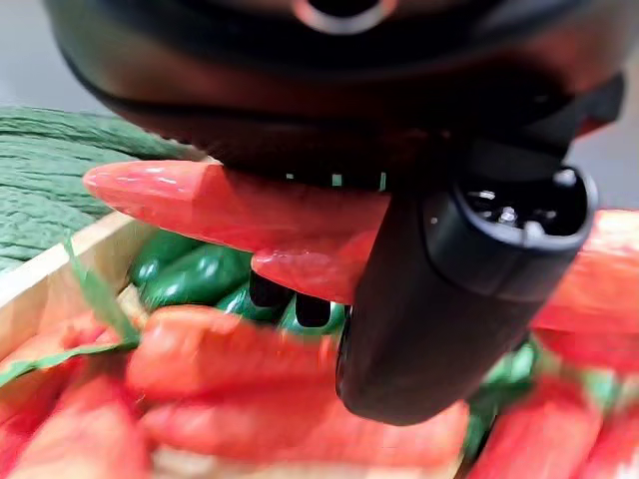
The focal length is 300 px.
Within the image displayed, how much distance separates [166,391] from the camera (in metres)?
0.136

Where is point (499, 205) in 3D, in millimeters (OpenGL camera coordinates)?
(26, 8, -48)

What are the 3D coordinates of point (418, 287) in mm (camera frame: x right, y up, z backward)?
(14, -6, -53)

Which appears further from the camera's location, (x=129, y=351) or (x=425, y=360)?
(x=129, y=351)

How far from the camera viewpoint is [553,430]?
0.364 feet

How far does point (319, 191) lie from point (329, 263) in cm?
2.4

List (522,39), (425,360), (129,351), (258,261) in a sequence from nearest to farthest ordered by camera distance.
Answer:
(522,39) < (425,360) < (258,261) < (129,351)

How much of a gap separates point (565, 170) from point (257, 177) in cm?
8.1

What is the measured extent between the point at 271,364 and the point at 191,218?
6.8cm

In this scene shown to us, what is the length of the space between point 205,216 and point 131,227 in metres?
0.149

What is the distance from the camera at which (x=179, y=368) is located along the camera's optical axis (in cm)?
13.3

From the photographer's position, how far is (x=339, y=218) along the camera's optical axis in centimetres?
9.6

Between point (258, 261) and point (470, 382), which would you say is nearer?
point (470, 382)

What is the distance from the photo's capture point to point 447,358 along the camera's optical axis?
61 millimetres

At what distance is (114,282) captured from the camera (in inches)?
7.67

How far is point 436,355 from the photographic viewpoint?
61 millimetres

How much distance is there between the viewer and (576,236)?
4.3 cm

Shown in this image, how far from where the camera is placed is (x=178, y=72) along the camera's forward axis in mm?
48

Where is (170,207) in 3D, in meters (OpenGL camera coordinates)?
(-0.056, 0.016, -0.103)

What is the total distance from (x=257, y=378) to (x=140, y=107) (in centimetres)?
10.6

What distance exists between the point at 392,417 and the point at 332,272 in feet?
0.139

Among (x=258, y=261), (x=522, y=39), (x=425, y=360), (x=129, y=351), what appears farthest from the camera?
(x=129, y=351)

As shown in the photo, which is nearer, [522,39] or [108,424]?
[522,39]
